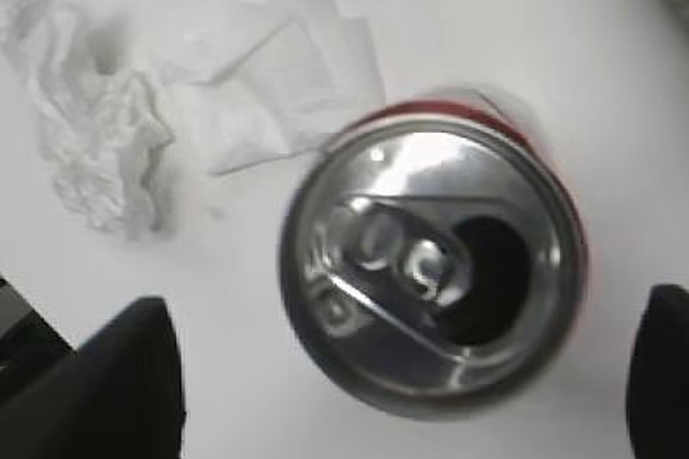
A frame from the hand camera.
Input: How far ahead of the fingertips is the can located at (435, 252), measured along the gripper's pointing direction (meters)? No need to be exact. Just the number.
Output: 0.03
